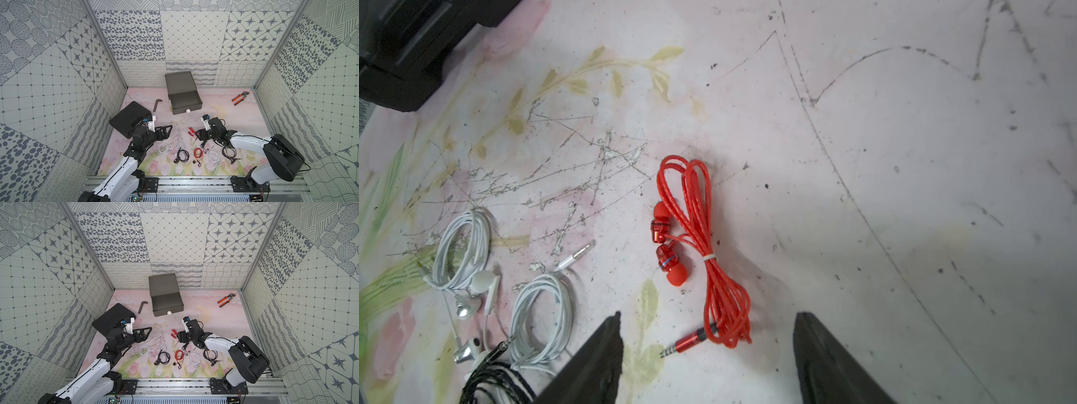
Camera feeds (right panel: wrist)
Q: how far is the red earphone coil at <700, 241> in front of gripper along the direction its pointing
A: 48 millimeters
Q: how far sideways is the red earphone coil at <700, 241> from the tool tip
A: left: 4 millimeters
